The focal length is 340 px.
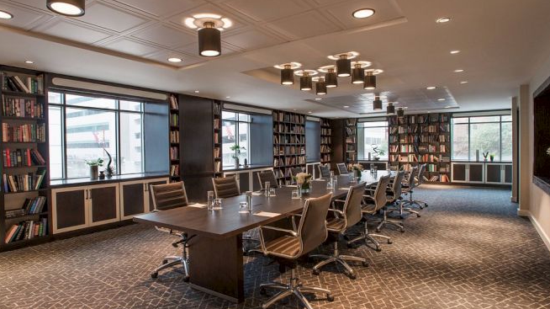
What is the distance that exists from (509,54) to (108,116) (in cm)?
689

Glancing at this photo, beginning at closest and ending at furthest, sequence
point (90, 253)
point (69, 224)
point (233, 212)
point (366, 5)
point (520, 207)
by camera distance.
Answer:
1. point (366, 5)
2. point (233, 212)
3. point (90, 253)
4. point (69, 224)
5. point (520, 207)

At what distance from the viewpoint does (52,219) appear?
5.23m

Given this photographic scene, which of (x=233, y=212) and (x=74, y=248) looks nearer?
(x=233, y=212)

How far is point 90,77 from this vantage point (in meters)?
5.71

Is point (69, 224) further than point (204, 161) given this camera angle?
No

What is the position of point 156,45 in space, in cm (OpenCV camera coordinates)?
(-145, -132, 406)

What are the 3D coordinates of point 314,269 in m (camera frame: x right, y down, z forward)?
(0.45, 1.28, 3.77)

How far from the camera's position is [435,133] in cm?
1257

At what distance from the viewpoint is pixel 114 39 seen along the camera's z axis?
3.79 metres

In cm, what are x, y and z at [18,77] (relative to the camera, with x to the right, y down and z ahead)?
(-382, -114, 495)

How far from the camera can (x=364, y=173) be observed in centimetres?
813

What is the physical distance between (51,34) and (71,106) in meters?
2.75

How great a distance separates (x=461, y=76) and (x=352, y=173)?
108 inches

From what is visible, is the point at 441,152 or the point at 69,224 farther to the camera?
the point at 441,152

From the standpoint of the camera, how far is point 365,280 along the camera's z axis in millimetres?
3610

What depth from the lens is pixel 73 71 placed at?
5195mm

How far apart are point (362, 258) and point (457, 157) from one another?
9.97 metres

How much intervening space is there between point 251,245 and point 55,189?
325 cm

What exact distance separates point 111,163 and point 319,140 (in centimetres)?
846

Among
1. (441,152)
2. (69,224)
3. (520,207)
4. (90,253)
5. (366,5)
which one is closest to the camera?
(366,5)

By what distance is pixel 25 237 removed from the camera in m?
4.95

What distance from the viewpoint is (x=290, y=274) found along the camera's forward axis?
11.2 feet
